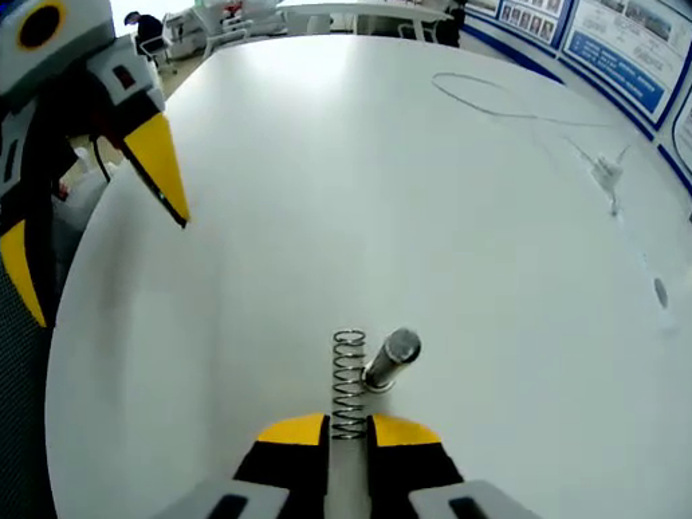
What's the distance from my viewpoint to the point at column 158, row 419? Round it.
0.11 m
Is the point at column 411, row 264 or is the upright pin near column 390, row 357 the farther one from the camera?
the point at column 411, row 264
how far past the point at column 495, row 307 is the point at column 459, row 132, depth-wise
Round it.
0.11 m
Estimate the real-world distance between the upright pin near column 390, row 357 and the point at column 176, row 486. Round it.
0.13 m
